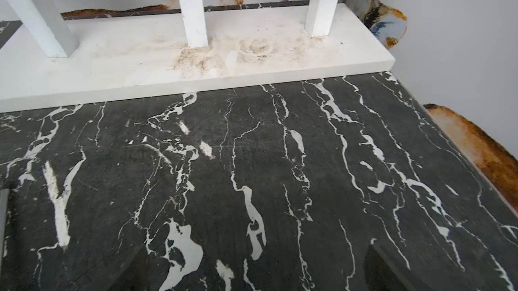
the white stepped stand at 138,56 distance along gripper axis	0.211 m.
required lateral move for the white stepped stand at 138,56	Left.
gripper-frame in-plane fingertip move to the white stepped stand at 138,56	0.143 m to the left / 0.036 m up.
